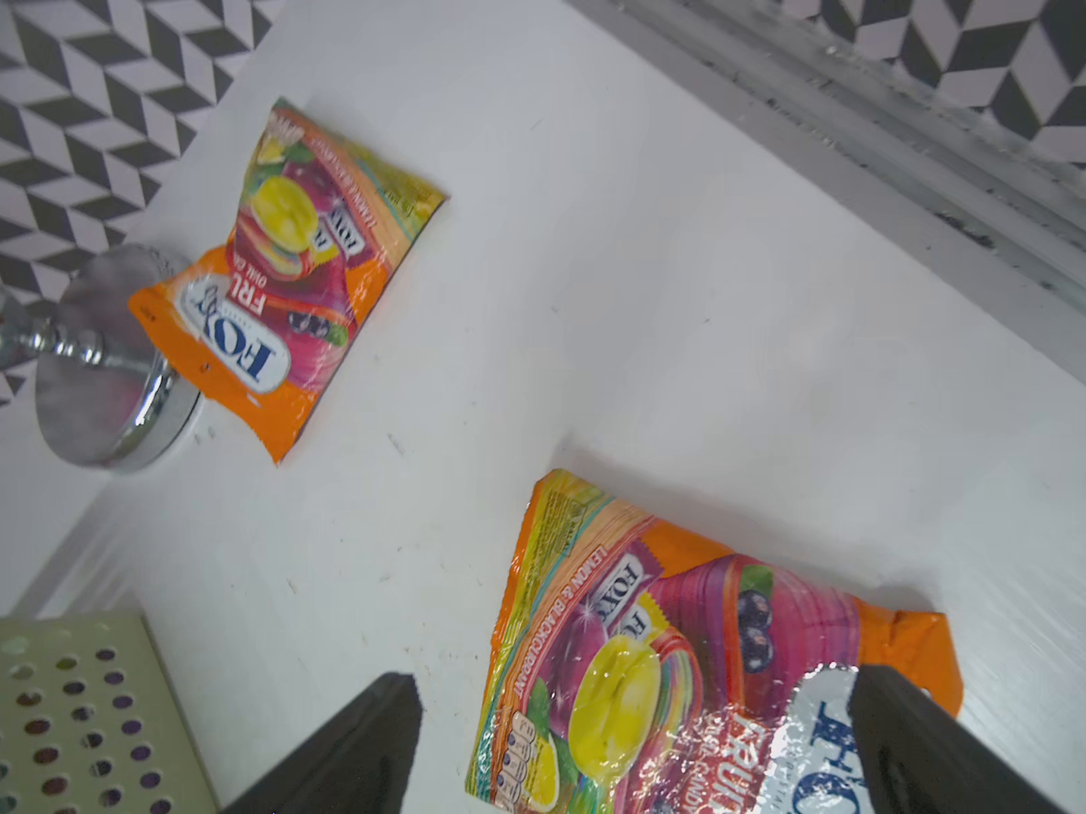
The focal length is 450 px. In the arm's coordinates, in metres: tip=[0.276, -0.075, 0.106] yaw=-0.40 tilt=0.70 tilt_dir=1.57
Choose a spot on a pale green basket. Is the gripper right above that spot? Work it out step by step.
Pale green basket: pixel (94, 713)
Spot straight below the gripper: (683, 609)
Offset right in the picture ≈ -0.293 m
Offset up in the picture ≈ -0.061 m
Picture right, in the arm's axes = (cos(yaw), sin(yaw)) = (cos(-0.40), sin(-0.40)) = (0.921, -0.389)
Picture up, in the arm's axes = (-sin(yaw), cos(yaw)) = (0.389, 0.921)
Move = offset right × picture right + offset up × picture up = -0.293 × (0.921, -0.389) + (-0.061) × (0.389, 0.921) = (-0.294, 0.058) m
Target = tip + move = (0.276, -0.075) + (-0.294, 0.058) = (-0.018, -0.017) m
Distance to move = √((-0.294)² + 0.058²) = 0.300 m
Lined up (within 0.02 m)? 0.300 ≥ 0.02, so no
